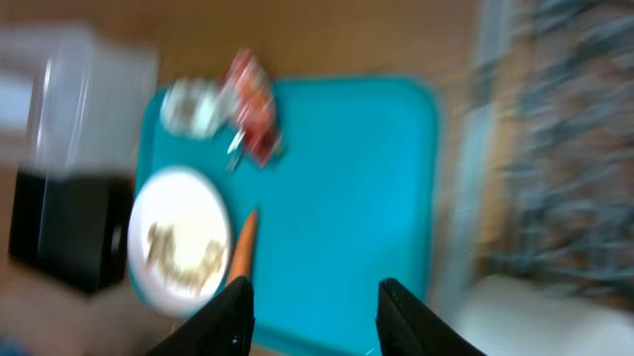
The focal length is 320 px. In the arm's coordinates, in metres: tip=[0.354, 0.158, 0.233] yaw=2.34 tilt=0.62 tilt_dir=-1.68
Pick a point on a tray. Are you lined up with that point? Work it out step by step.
Tray: pixel (346, 178)
Going straight down, the gripper lands at: (416, 221)
Error right in the picture: about -0.074 m
Error up in the picture: about 0.042 m
Picture right, in the arm's axes = (cos(yaw), sin(yaw)) = (cos(2.34), sin(2.34)) = (-0.696, 0.718)
Picture up, in the arm's axes = (-sin(yaw), cos(yaw)) = (-0.718, -0.696)
Move = error right * picture right + error up * picture up = -0.074 * (-0.696, 0.718) + 0.042 * (-0.718, -0.696) = (0.021, -0.082) m
New position = tip + move = (0.354, 0.158) + (0.021, -0.082) = (0.375, 0.076) m
Length of the move = sqrt(0.021^2 + (-0.082)^2) = 0.085 m
Lined up (within 0.02 m)? 0.085 >= 0.02, so no
